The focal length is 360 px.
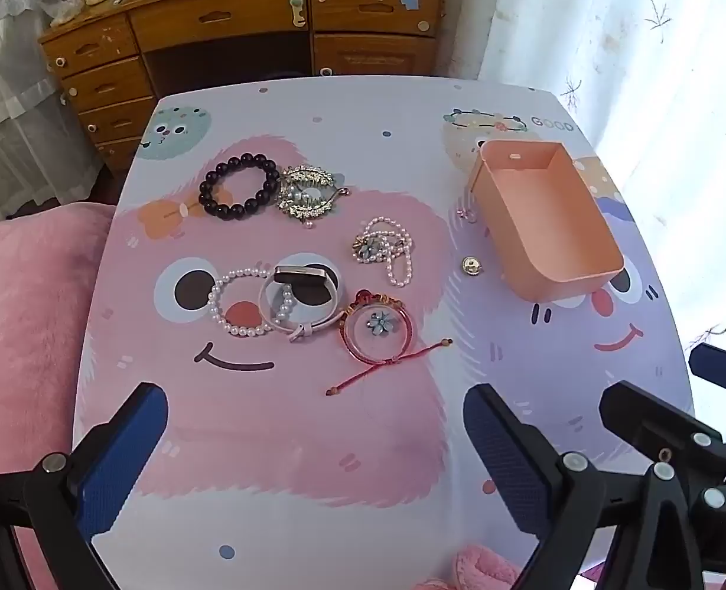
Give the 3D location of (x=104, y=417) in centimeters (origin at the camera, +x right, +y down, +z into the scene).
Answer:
(-23.0, 11.8, 25.6)

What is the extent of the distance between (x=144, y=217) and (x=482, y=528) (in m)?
0.460

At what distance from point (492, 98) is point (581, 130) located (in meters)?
0.167

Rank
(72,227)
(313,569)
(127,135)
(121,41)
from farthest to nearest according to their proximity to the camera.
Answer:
(127,135)
(121,41)
(72,227)
(313,569)

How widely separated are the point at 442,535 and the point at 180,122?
57.4 cm

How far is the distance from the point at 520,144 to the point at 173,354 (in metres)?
0.433

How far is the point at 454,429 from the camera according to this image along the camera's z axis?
0.281 metres

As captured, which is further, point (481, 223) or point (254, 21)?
point (254, 21)

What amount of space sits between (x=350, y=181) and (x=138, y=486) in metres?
0.373

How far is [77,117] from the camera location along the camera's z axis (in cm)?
92.3

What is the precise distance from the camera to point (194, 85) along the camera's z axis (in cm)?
92.9

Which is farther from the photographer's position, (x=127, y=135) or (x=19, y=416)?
(x=127, y=135)

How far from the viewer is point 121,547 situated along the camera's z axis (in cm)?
20.6

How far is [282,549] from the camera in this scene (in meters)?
0.229

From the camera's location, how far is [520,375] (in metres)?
0.303

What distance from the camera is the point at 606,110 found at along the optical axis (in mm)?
403

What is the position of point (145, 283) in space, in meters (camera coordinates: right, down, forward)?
(-0.216, -0.009, 0.316)

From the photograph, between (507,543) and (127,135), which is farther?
(127,135)

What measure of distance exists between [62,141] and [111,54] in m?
0.446

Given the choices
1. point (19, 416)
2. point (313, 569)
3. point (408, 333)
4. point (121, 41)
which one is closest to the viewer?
point (313, 569)

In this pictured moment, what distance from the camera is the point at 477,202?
0.384m

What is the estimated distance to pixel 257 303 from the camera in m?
0.316

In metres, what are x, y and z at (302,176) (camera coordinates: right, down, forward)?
(-0.065, -0.131, 0.381)
